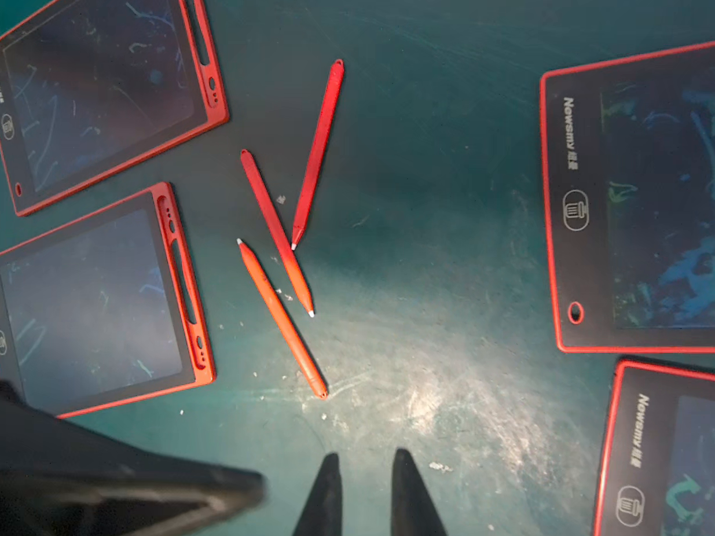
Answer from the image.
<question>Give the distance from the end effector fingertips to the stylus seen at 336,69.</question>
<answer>approx. 22.7 centimetres</answer>
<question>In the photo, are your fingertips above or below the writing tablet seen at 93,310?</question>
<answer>below</answer>
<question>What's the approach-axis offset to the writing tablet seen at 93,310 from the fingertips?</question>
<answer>approx. 19.9 centimetres</answer>
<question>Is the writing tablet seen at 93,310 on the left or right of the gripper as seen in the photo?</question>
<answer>left</answer>
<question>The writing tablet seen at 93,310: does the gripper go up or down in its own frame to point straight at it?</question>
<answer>down</answer>
